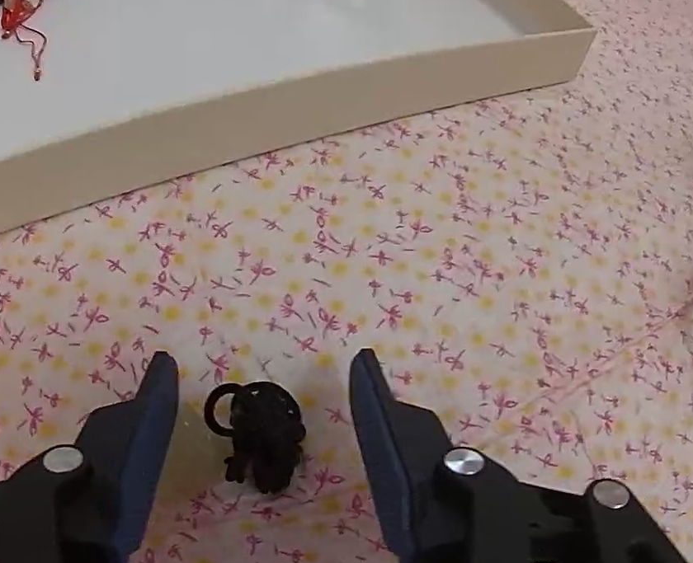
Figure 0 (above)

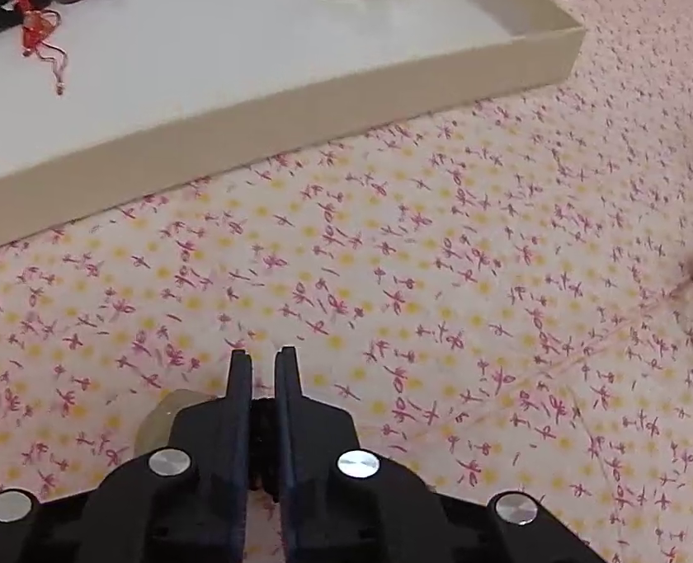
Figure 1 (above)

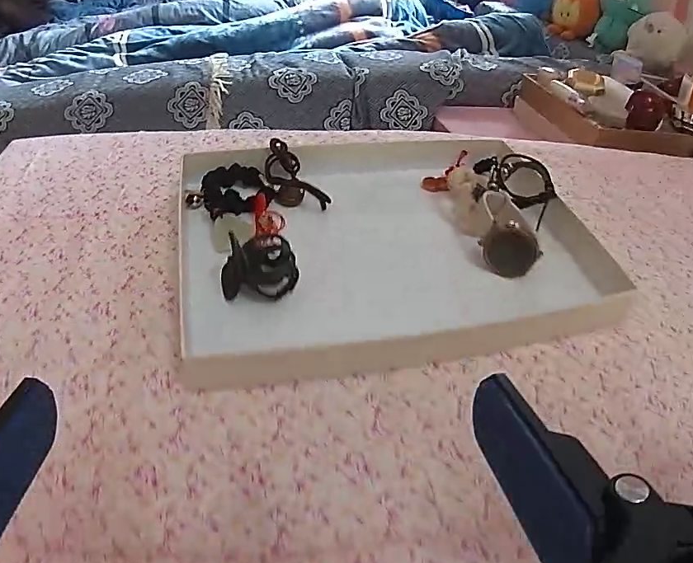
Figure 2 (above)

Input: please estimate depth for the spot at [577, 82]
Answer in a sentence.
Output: From the viewpoint of this photo, the spot at [577, 82] is 784 millimeters away.
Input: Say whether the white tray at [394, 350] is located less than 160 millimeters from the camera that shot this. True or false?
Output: false
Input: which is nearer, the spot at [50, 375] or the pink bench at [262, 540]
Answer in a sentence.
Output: The spot at [50, 375] and the pink bench at [262, 540] differ in depth, and the closer of them is the pink bench at [262, 540].
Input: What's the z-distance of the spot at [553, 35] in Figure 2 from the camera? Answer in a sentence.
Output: The z-distance from the camera to the spot at [553, 35] in Figure 2 is 1320 millimeters.
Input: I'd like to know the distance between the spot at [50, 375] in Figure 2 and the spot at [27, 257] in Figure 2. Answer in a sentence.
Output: The 3D distance between the spot at [50, 375] in Figure 2 and the spot at [27, 257] in Figure 2 comes to 136 millimeters.
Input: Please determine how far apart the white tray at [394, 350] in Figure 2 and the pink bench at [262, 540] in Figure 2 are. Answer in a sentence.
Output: Measured in 3D, the distance from the white tray at [394, 350] in Figure 2 to the pink bench at [262, 540] in Figure 2 is 134 millimeters.
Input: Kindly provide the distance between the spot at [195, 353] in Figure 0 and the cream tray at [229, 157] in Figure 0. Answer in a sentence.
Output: Going straight from the spot at [195, 353] in Figure 0 to the cream tray at [229, 157] in Figure 0 covers 72 millimeters.
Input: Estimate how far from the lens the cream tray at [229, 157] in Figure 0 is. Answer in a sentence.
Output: From where the picture was taken, the cream tray at [229, 157] in Figure 0 is about 172 millimeters away.
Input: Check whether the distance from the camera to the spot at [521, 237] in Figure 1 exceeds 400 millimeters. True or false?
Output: false
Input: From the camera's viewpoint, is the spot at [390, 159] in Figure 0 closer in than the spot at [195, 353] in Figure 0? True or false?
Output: false
